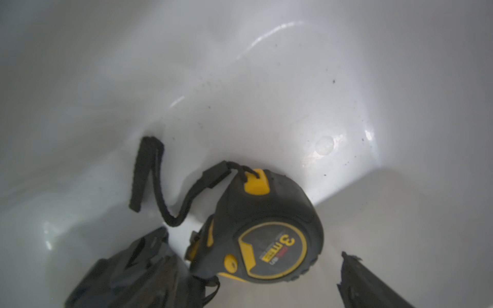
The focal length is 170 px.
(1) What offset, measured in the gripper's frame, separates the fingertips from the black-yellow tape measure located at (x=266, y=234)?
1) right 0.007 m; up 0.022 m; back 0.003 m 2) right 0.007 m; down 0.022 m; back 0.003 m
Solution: 1
